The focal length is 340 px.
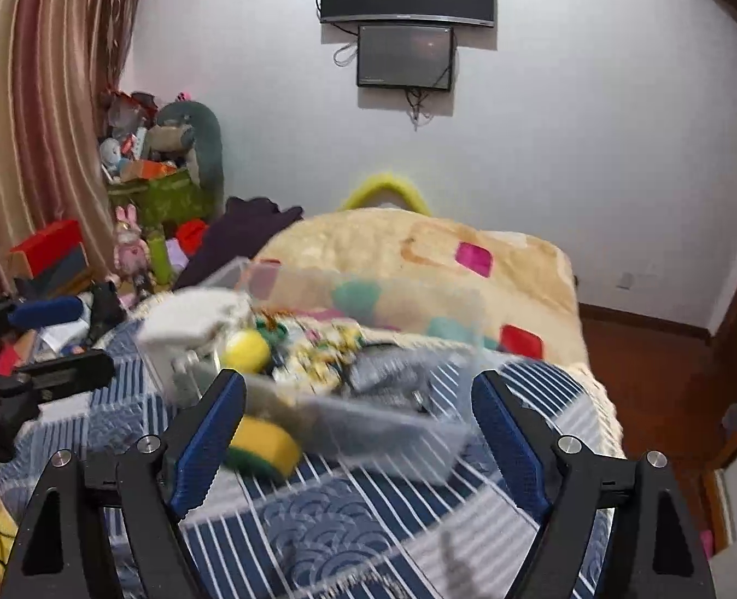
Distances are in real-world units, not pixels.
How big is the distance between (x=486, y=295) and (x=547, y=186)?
3.272 feet

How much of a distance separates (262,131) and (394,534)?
170.4cm

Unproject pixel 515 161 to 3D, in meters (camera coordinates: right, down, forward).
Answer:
(0.635, -0.587, 1.268)

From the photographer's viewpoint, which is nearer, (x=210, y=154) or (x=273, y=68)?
(x=273, y=68)

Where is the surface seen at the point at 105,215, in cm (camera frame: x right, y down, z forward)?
(-134.9, -42.4, 130.9)

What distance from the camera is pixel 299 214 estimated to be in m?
0.900

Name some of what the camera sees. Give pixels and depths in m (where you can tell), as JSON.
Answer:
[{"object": "grey cloth", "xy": [383, 373], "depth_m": 0.218}, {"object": "white cloth", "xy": [186, 318], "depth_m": 0.229}, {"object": "yellow-green sponge", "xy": [260, 447], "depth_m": 0.193}, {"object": "clear plastic bin", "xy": [399, 419]}, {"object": "yellow ball", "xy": [246, 351], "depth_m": 0.238}]

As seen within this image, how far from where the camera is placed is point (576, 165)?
3.898 feet

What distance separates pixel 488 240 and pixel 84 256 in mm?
1264

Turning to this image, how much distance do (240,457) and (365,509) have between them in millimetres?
89

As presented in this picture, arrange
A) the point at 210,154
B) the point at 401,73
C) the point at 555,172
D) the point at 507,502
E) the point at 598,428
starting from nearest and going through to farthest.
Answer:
the point at 507,502 → the point at 598,428 → the point at 401,73 → the point at 555,172 → the point at 210,154

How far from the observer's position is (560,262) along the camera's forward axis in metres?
0.719

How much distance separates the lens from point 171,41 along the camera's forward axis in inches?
48.77

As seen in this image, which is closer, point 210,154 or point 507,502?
point 507,502

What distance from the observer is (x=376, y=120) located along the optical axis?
1.330 m

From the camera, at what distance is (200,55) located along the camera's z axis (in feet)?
4.197

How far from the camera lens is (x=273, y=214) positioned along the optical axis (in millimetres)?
981

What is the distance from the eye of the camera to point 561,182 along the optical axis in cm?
125.0
